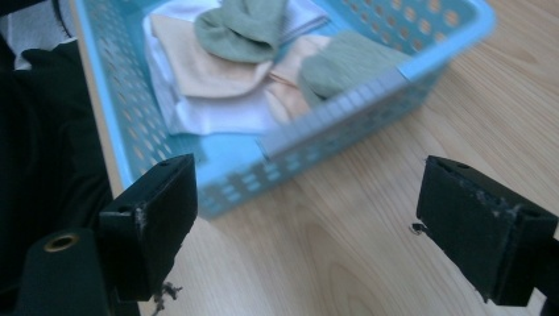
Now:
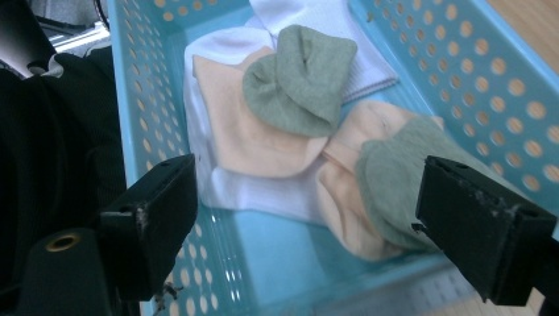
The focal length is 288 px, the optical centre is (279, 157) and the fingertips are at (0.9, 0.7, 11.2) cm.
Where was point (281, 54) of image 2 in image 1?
[225, 3]
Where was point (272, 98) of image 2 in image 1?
[221, 37]
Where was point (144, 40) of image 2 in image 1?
[108, 16]
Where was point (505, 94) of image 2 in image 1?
out of view
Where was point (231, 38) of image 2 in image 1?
[183, 5]
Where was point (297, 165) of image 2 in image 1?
[248, 85]
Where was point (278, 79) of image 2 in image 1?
[225, 22]
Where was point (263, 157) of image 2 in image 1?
[218, 83]
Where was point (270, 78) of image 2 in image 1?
[218, 23]
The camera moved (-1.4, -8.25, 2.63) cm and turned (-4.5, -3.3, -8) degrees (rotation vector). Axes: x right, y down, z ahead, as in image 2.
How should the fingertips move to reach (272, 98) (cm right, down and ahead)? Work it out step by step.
Match in image 1: (221, 37)
Lens distortion: small
Without the rotation = (221, 37) rotated by (4.5, 3.3, 8) degrees = (255, 5)
Shift in y = 5 − 98 = -93 px
Pixels from centre = 5 − 157 = -152 px
Depth = (focal length × move down − pixels from centre × move ahead) ÷ shift = (288 × (-8.25) − (-152) × 2.63) ÷ (-93) = (-2376 − (-399.76)) ÷ (-93) = -1976.24 ÷ (-93) = 21.2 cm
Right of the camera = (x − centre x) × depth ÷ focal length = (272 − 279) × 21.2 ÷ 288 = -0.5 cm
Down from the camera = (y − centre y) × depth ÷ focal length = (98 − 157) × 21.2 ÷ 288 = -4.3 cm
Offset = (right, down, depth) − fingertips = (-0.5, -4.3, 21.2) − (0.9, 0.7, 11.2) = (-1.4, -5.0, 10.0) cm
If I closed now, would that point be between the fingertips? no
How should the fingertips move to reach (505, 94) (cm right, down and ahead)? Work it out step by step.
Match in image 1: out of view, so can't triangulate
Depth by eye ≈ 15.6 cm
Right of the camera ≈ 12.4 cm
Down from the camera ≈ -3.5 cm
Offset = (right, down, depth) − fingertips = (12.4, -3.5, 15.6) − (0.9, 0.7, 11.2) = (11.5, -4.2, 4.4) cm
If I closed now, would that point be between the fingertips? no
